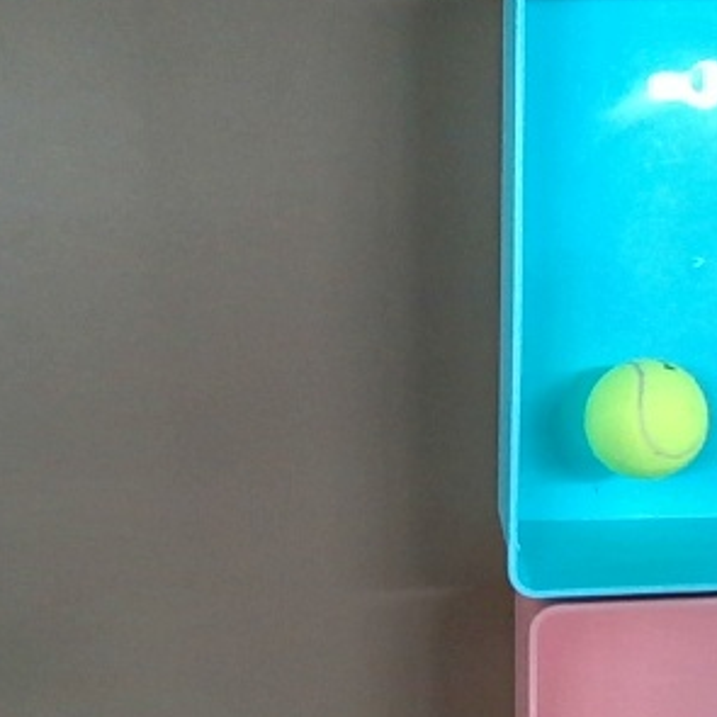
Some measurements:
Input: Does the yellow-green tennis ball need to be pushed right or left to be horizontally centred in the photo?
Output: left
Input: Hey, quick question: would the yellow-green tennis ball be narrow enough for the gripper if the fingers open to 100 mm? Answer yes or no.
Output: yes
